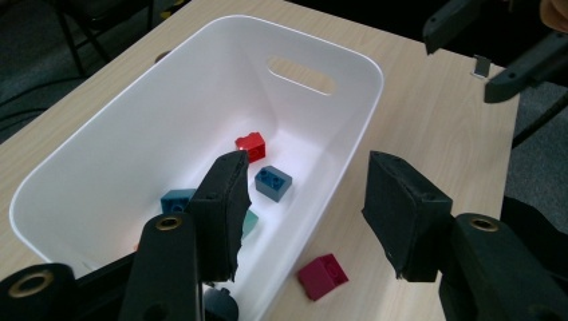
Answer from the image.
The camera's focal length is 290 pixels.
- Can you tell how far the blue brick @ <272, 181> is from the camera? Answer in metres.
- Approx. 0.313 m
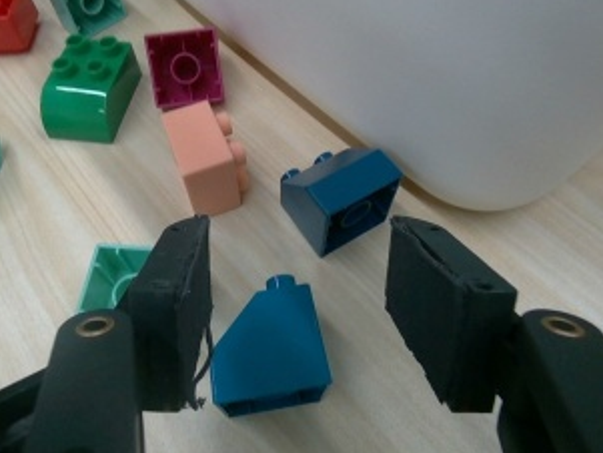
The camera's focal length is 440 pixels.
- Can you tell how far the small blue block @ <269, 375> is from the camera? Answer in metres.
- Approx. 0.114 m
